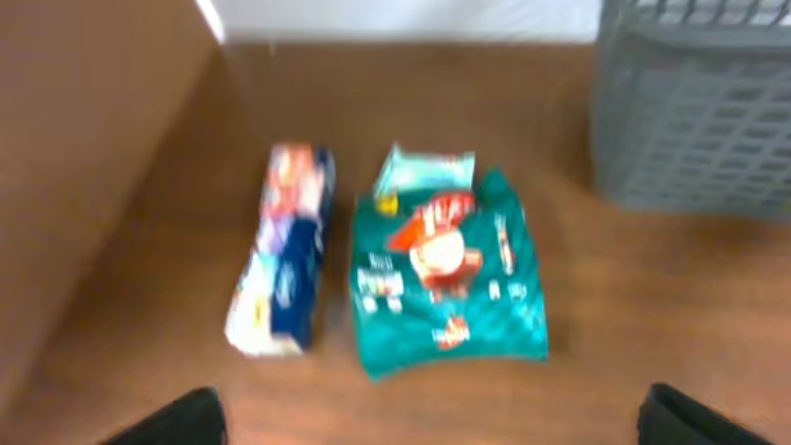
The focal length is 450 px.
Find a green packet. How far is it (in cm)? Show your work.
Pixel: (448, 303)
Opposite edges: (350, 289), (537, 262)
Size in the image = √((537 − 350)² + (289 − 262)²) = 189 px
Physical size ≈ 19.6 cm
Distance = focal length × physical size / size in the image = 450 × 19.6 / 189 = 46.7 cm
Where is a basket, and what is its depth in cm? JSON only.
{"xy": [738, 113], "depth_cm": 39.0}
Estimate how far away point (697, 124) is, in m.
0.410
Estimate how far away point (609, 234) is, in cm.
56.4
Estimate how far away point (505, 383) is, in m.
0.482
